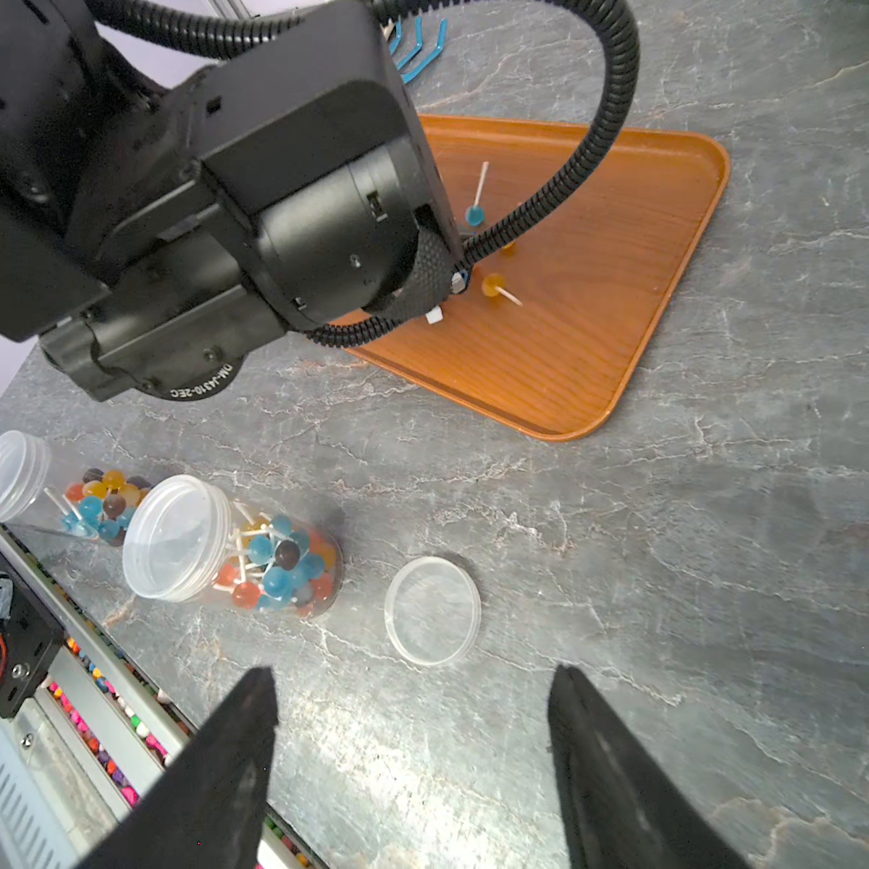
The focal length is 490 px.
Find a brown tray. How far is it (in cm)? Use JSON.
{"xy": [536, 363], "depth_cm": 31.5}
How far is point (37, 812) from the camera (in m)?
0.345
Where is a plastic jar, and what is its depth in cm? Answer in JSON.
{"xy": [208, 550], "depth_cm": 22.5}
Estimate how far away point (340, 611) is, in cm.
31.1
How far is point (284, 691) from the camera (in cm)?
30.6
